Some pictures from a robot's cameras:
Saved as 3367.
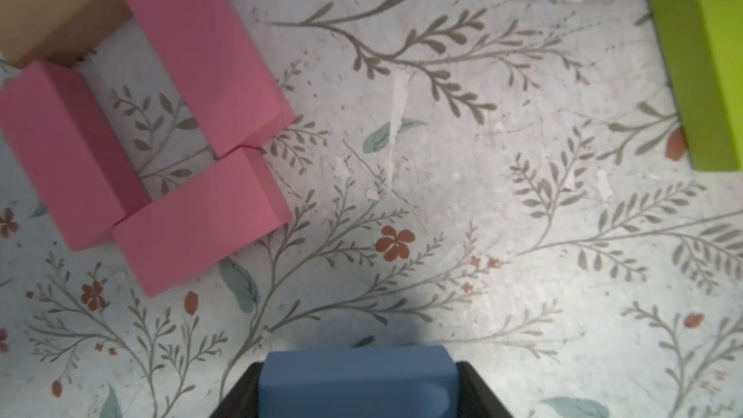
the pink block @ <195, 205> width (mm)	29
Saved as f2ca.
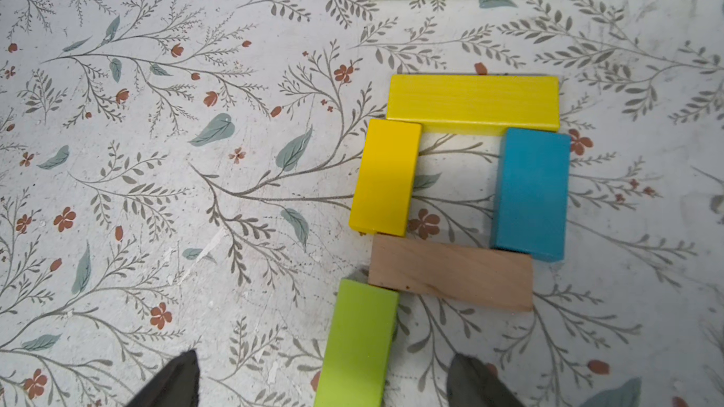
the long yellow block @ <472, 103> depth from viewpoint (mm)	197
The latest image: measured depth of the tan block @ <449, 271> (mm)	173
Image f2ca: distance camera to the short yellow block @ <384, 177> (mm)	194
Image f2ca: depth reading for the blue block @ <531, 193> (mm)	176
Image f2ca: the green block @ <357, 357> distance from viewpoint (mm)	169
